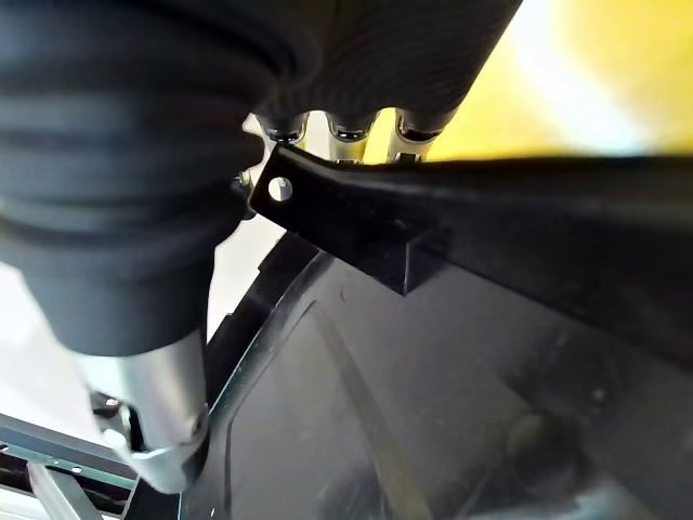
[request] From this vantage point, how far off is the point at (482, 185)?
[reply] 0.095 m
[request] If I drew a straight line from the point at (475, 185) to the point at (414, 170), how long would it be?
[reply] 0.018 m
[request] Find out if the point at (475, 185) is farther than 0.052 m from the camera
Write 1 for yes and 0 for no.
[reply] 1
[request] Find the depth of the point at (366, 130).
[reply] 0.114 m
